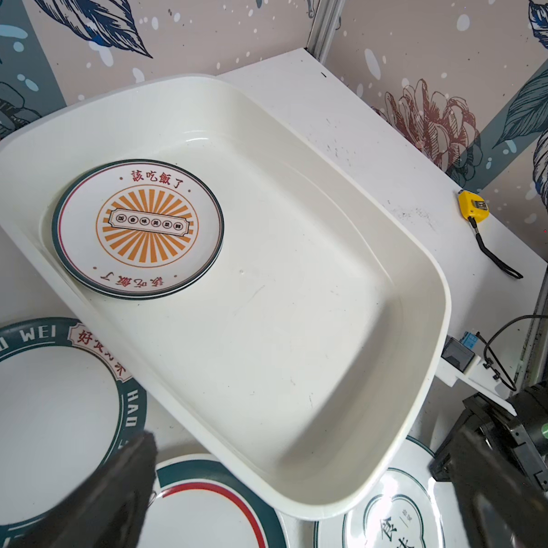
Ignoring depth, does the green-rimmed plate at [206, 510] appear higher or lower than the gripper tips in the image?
Lower
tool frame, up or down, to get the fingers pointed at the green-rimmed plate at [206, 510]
Down
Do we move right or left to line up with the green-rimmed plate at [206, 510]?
Left
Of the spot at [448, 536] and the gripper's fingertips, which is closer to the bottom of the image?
The spot at [448, 536]
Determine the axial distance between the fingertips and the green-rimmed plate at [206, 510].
0.095m
